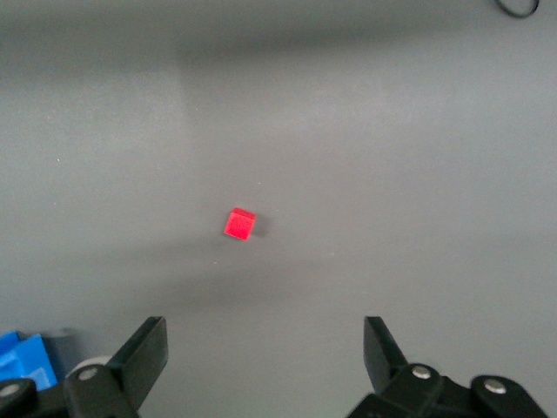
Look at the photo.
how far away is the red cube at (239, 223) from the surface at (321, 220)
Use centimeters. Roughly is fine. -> About 13 cm
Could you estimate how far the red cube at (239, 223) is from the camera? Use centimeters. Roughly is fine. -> About 51 cm
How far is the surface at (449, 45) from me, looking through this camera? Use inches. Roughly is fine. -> About 19 in
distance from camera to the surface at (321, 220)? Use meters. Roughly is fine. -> About 0.54 m
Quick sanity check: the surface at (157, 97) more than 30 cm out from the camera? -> Yes
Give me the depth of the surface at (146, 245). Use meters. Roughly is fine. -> About 0.54 m
